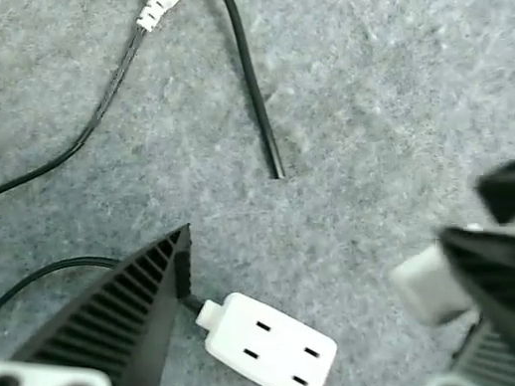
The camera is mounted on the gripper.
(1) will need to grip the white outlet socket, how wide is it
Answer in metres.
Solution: 0.03 m
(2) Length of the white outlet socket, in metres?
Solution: I'd guess 0.06 m.
